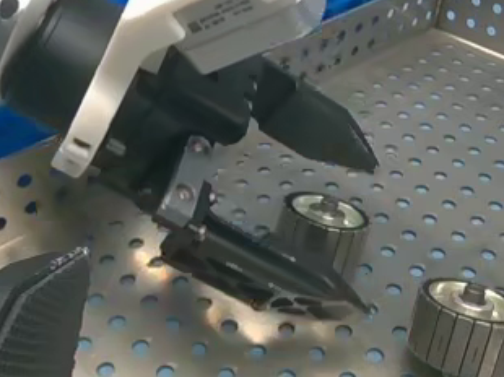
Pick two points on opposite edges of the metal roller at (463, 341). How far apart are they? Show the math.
Actual span: about 3.3 cm
Edges: (456, 375), (476, 283)
Span in pixels = sqrt((476 - 456)^2 + (375 - 283)^2) = 94 px
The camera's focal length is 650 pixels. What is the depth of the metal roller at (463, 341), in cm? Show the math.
Distance = focal length * actual span / span in pixels = 650 * 3.3 / 94 = 22.8 cm
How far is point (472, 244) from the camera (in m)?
0.29
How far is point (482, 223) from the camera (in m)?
0.30
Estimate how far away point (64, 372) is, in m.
0.09
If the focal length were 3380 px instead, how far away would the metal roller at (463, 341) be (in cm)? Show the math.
Distance = focal length * actual span / span in pixels = 3380 * 3.3 / 94 = 118.7 cm
